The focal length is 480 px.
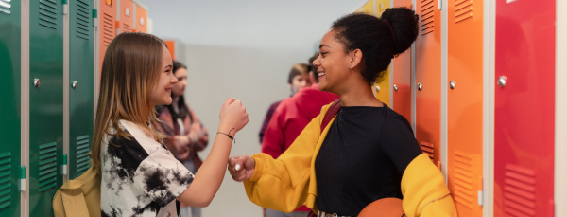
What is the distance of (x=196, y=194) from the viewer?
4.62 feet

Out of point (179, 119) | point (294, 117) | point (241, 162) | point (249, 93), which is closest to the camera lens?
point (241, 162)

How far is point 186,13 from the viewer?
566 cm

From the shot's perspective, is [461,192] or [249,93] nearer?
[461,192]

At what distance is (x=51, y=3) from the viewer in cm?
185

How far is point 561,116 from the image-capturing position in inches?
41.1

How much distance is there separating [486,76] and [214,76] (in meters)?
4.64

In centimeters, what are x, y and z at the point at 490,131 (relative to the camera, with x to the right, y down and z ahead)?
(57, 6, 133)

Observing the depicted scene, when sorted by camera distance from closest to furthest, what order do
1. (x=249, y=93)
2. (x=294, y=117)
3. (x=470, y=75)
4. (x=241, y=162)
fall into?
(x=470, y=75)
(x=241, y=162)
(x=294, y=117)
(x=249, y=93)

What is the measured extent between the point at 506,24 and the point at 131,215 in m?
1.17

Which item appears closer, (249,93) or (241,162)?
(241,162)

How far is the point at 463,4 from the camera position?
4.78 feet

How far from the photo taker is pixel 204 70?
5.77 m

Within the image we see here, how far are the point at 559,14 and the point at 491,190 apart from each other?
1.73ft

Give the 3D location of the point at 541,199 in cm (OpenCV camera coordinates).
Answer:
(61, 21, 114)

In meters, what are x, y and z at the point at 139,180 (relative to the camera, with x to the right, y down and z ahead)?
(-0.41, 0.21, 1.38)

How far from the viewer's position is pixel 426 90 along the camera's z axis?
5.67 feet

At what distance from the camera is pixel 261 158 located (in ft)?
5.96

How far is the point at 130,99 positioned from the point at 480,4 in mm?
1072

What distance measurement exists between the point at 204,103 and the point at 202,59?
53 centimetres

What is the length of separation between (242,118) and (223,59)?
422cm

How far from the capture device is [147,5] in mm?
5652

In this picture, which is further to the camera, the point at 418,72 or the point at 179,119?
the point at 179,119
